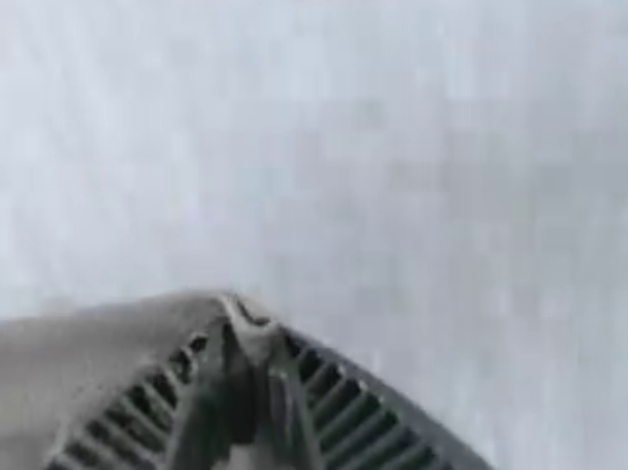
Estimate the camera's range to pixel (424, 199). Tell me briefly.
Approximately 29.9cm.
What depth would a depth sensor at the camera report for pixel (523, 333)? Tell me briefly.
The camera is 28.5cm from pixel (523, 333).
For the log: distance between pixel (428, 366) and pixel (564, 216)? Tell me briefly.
About 6.6cm, straight-line.
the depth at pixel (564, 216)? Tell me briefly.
Roughly 28.9cm.
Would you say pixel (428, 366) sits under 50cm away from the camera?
yes
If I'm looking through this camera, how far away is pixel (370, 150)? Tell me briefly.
Close to 30.6cm.
